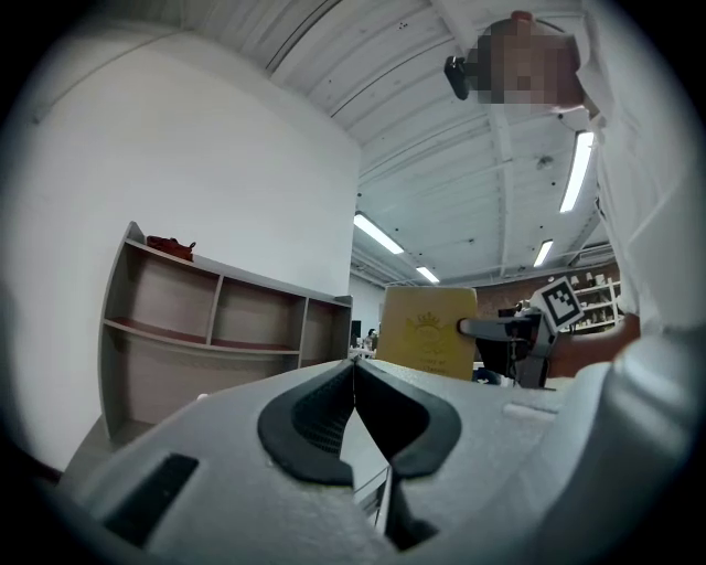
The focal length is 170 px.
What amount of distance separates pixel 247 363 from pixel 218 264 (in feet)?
1.257

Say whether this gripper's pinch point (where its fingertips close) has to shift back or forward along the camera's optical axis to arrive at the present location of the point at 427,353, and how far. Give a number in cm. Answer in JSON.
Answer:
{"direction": "forward", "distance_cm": 12.6}

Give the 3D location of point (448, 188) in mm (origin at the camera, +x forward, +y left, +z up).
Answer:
(1858, -1250, 1226)

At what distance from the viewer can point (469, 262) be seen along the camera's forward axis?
3.690 m

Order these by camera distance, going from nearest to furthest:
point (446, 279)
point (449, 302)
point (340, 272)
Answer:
point (449, 302) < point (340, 272) < point (446, 279)

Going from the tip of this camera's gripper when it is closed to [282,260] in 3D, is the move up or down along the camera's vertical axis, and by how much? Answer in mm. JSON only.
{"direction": "up", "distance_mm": 144}

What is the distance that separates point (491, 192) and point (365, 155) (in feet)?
5.803

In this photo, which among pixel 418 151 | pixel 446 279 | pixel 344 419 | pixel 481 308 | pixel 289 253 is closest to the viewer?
pixel 344 419

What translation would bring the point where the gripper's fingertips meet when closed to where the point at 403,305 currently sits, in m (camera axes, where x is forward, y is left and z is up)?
(0.165, -0.076, 0.013)

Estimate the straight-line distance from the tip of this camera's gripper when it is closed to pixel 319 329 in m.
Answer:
0.741

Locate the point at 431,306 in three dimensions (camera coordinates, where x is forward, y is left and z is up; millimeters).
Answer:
(252, -126, -40)

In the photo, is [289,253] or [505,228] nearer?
[289,253]

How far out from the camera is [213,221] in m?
0.504

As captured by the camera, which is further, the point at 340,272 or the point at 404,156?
the point at 404,156

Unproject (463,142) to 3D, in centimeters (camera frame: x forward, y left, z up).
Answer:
(123.4, -113.7, 142.6)

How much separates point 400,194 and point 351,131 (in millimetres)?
1058

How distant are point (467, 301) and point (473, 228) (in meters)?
3.192

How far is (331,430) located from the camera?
77 millimetres

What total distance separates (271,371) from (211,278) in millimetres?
427

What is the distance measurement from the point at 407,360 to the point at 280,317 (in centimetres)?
57.9

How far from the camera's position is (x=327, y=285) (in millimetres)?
888

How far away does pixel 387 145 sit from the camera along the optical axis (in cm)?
143.5

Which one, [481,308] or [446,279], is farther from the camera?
[446,279]

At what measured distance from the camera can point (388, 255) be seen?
150.36 inches

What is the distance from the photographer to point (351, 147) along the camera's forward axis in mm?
1309

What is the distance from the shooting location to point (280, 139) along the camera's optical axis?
2.474 feet

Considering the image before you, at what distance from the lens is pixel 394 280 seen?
500.9 centimetres
